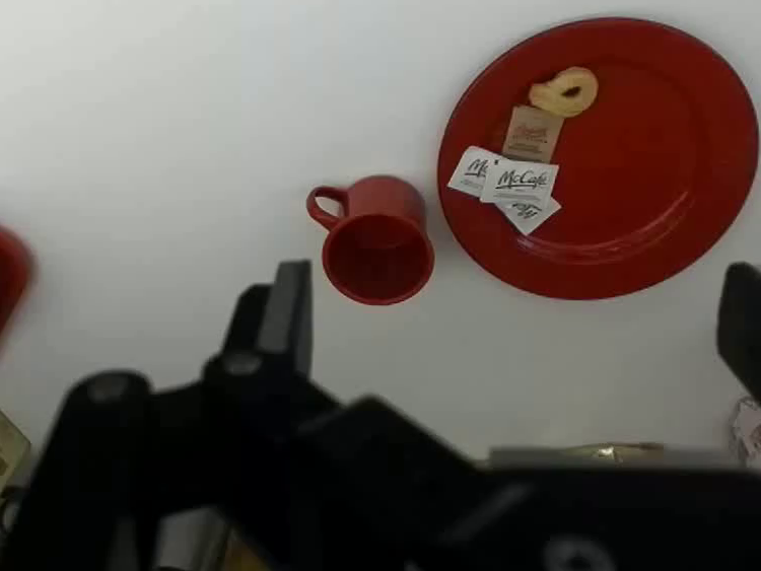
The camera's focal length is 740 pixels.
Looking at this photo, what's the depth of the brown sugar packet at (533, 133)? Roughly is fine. About 62 centimetres.
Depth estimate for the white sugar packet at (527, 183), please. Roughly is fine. About 64 centimetres.
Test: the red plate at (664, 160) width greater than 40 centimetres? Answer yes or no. No.
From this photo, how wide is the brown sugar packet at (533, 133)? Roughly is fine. About 4 centimetres.
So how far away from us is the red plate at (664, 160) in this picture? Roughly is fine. About 63 centimetres.
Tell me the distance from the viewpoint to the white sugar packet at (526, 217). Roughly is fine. About 66 centimetres.
